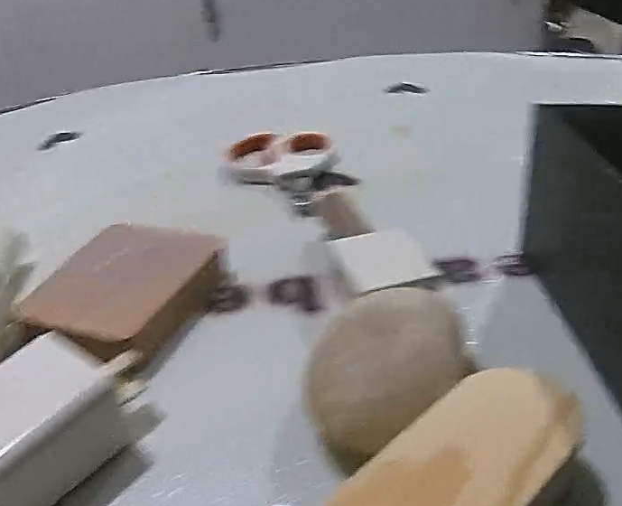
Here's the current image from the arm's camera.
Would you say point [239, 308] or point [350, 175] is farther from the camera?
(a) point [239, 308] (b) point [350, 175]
b

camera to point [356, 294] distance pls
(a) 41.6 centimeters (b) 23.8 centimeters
b

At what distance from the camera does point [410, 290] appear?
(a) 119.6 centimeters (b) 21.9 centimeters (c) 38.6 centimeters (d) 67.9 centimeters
b

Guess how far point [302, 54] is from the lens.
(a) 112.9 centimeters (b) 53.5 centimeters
a

